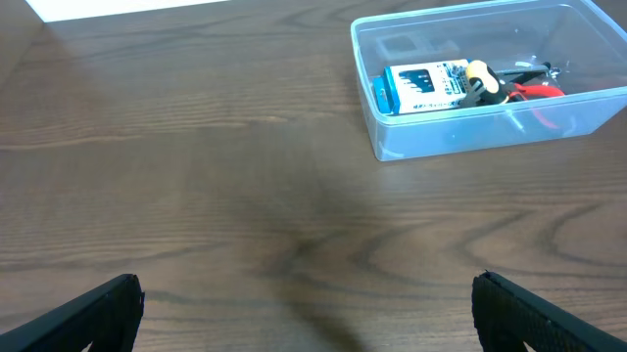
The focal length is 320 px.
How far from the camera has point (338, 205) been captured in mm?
396

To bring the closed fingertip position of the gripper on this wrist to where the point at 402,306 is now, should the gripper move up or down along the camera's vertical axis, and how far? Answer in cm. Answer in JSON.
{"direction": "down", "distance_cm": 10.2}

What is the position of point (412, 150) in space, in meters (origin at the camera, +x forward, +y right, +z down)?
(0.396, 0.121, -0.033)

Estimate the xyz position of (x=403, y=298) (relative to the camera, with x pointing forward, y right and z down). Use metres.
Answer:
(0.334, 0.092, 0.129)

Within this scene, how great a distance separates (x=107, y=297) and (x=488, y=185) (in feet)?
1.36

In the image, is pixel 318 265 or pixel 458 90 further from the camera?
pixel 458 90

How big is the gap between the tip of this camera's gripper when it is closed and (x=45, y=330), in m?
0.06

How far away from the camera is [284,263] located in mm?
364

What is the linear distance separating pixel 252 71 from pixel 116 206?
29.3 centimetres

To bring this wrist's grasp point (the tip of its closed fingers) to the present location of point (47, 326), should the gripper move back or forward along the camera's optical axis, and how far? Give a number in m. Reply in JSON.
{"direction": "back", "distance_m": 0.033}

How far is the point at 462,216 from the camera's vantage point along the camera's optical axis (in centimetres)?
37.6

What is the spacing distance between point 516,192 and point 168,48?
619mm

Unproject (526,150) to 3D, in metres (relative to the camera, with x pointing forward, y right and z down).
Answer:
(0.417, 0.279, -0.035)

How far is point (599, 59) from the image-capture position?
0.40 metres

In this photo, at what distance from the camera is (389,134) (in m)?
0.36

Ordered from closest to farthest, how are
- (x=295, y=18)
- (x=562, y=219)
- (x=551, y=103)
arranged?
1. (x=551, y=103)
2. (x=562, y=219)
3. (x=295, y=18)

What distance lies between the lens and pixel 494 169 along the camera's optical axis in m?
0.41

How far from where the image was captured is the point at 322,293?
1.126 feet

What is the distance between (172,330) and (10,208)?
0.31 meters

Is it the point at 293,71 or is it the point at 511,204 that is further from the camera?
the point at 293,71

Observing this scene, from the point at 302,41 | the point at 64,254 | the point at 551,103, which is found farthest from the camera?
the point at 302,41

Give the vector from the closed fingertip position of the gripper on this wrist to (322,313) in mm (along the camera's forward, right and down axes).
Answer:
(238, 9, 110)

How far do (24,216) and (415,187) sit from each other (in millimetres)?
518

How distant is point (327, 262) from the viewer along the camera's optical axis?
14.20 inches

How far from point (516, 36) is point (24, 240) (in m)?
0.74

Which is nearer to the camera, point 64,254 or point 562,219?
point 562,219

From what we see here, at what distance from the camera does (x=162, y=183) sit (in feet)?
1.42
